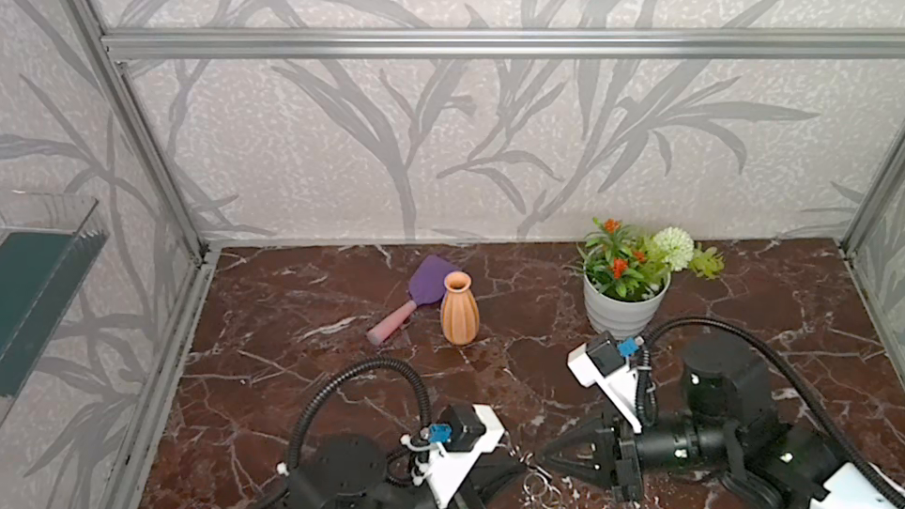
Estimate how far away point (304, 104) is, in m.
1.053
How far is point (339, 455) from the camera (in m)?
0.533
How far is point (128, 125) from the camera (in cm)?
103.3
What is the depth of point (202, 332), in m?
1.115
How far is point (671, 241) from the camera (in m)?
1.013
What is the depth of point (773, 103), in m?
1.064
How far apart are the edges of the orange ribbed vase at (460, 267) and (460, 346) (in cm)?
12.7
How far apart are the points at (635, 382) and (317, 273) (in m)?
0.717
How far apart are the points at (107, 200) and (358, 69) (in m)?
0.416
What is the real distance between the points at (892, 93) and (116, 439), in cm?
128.1
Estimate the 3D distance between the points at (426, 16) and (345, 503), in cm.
69.9
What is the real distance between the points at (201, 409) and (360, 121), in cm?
49.9
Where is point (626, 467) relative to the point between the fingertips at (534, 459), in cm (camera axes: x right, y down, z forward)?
7.9, -0.6, -5.9
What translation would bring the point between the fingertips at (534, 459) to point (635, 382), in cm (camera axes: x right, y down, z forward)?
9.1, -8.0, -3.9
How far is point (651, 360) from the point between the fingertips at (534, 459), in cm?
15.1
